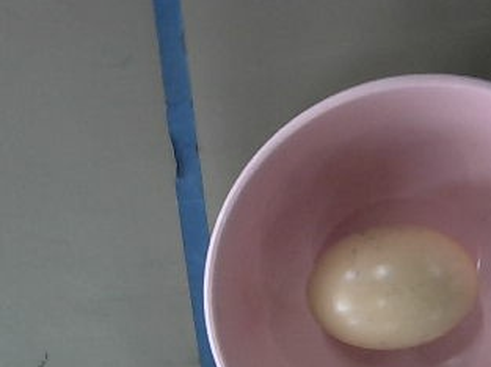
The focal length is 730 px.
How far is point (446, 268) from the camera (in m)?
0.245
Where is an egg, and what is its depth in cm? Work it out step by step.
Location: (389, 287)
Edge pixels: (308, 287), (477, 287)
Size in pixels = 477 - 308 = 169 px
Actual size ≈ 5.8 cm
Distance from the camera = focal length · actual size / size in pixels = 730 · 5.8 / 169 = 25.1 cm
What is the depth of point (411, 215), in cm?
26.9
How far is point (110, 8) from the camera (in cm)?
26.2
